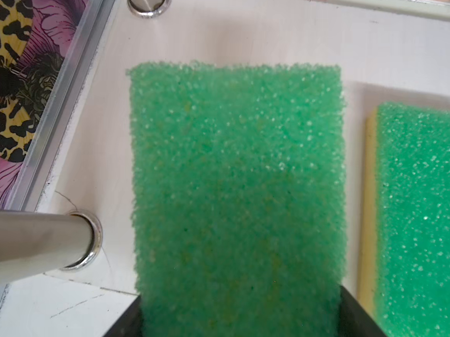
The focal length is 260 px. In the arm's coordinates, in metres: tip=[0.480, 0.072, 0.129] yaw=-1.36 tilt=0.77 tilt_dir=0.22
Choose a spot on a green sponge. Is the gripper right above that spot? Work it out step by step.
Green sponge: at (437, 268)
Where the gripper would land: (244, 284)
Offset right in the image ≈ 0.094 m
Offset up in the image ≈ 0.008 m
Image right, in the arm's axes = (cos(yaw), sin(yaw)) = (cos(-1.36), sin(-1.36)) = (0.209, -0.978)
Image up, in the arm's axes = (-sin(yaw), cos(yaw)) = (0.978, 0.209)
Move = offset right · image right + offset up · image up = 0.094 · (0.209, -0.978) + 0.008 · (0.978, 0.209) = (0.027, -0.090) m
Goal = tip + move = (0.480, 0.072) + (0.027, -0.090) = (0.507, -0.018) m
Distance to move = √(0.027² + (-0.090)²) = 0.094 m
Lined up (within 0.02 m)? 0.094 ≥ 0.02, so no
